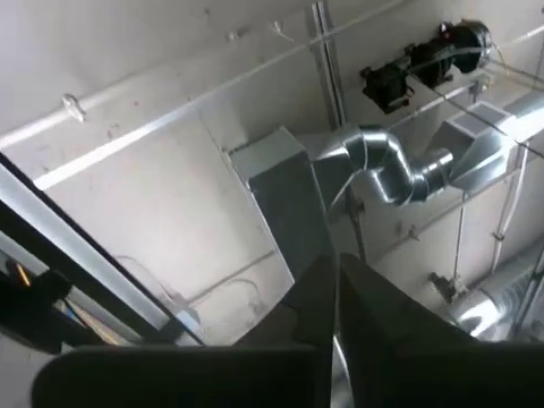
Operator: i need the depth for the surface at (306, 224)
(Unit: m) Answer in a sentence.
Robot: From the lens, the surface at (306, 224) is about 2.32 metres away.
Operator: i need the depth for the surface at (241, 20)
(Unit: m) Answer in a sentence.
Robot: From the lens, the surface at (241, 20) is about 1.71 metres away.
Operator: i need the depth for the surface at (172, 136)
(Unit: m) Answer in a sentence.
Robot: From the lens, the surface at (172, 136) is about 1.96 metres away.
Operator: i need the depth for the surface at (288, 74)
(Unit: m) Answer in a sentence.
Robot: From the lens, the surface at (288, 74) is about 1.98 metres away.
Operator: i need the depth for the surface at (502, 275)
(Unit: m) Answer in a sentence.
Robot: From the lens, the surface at (502, 275) is about 4.50 metres away.
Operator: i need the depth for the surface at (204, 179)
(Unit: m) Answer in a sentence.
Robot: From the lens, the surface at (204, 179) is about 2.20 metres away.
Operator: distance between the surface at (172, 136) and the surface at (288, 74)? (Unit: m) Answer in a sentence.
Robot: The actual distance between the surface at (172, 136) and the surface at (288, 74) is close to 0.70 metres.
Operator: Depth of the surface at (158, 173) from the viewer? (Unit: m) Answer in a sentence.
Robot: The camera's distance to the surface at (158, 173) comes out to 2.07 metres.
